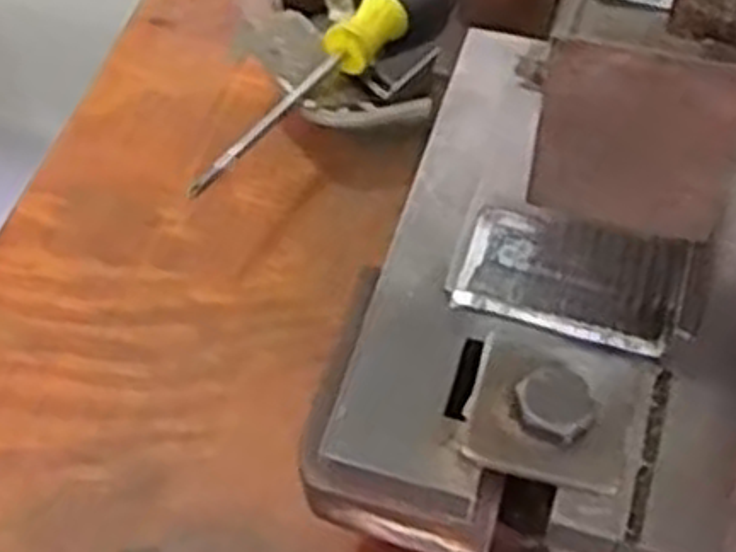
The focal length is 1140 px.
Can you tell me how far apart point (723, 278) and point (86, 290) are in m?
0.239

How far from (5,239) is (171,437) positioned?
0.384 ft

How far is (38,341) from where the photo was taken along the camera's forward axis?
43.0 centimetres

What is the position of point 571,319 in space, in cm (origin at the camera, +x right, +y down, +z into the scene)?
(5.5, 1.2, 31.2)

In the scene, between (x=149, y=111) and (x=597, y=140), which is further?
(x=149, y=111)

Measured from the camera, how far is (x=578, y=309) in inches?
12.37

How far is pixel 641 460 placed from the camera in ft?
0.955

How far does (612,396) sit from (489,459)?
3.7 centimetres

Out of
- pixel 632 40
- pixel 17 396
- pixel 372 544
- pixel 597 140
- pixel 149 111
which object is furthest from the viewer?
pixel 149 111

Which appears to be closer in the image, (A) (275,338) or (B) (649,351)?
(B) (649,351)

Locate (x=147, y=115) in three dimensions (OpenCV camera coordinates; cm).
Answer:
(-9.3, -6.8, 47.7)

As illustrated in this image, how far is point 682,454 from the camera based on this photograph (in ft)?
0.966

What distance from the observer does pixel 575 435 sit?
0.291 m

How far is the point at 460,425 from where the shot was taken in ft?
0.972

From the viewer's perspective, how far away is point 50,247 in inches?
17.74

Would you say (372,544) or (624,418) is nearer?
(624,418)

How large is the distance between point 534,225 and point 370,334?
0.188 feet

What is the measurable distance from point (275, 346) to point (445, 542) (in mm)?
131

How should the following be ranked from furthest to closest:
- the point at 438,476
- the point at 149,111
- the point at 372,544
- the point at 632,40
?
the point at 149,111, the point at 372,544, the point at 438,476, the point at 632,40

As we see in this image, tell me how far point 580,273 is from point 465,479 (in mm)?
68

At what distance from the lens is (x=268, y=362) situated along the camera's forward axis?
421 millimetres

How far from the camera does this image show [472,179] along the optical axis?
33.7 cm

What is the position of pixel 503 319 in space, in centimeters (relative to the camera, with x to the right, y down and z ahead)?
(3.7, 1.2, 31.2)
